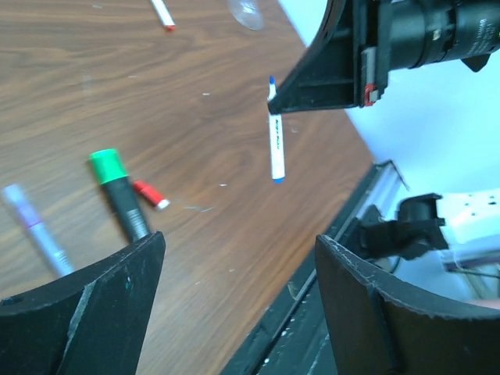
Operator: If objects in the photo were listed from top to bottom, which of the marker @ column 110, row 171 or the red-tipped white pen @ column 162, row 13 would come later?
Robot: the marker
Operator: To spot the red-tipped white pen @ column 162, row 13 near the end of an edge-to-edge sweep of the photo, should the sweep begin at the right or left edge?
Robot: right
